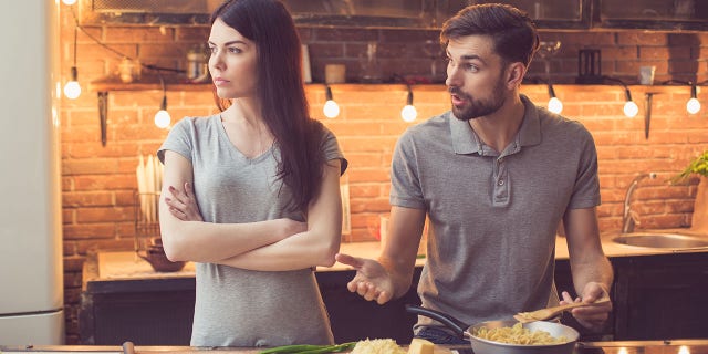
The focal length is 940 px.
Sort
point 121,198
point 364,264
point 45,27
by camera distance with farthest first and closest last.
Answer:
point 121,198, point 45,27, point 364,264

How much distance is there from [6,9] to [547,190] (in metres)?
1.97

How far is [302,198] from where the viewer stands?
7.72 feet

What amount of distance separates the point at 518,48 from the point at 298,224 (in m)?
0.75

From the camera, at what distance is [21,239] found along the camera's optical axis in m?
3.29

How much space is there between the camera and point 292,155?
92.0 inches

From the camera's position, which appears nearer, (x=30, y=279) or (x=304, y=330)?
(x=304, y=330)

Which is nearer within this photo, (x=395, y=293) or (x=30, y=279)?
(x=395, y=293)

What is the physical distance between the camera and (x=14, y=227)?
328 cm

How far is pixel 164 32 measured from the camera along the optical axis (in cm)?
415

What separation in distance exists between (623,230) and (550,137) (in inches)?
89.2

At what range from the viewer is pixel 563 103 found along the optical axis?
463cm

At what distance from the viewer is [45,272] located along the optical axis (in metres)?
3.34

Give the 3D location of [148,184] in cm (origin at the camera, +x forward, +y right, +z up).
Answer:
(392, -85, -3)

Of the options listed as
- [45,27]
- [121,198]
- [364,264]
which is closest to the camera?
[364,264]

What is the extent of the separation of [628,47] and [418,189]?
2.63 metres

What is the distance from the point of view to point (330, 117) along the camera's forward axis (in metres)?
4.30

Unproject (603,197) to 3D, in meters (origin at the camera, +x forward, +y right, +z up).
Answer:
(4.70, 1.25, -0.10)

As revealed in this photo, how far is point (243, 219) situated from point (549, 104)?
2331 millimetres

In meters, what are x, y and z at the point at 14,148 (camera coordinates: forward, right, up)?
(3.26, -1.17, 0.10)

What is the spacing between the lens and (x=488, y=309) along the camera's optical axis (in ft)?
7.97

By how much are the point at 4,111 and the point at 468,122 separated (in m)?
1.68
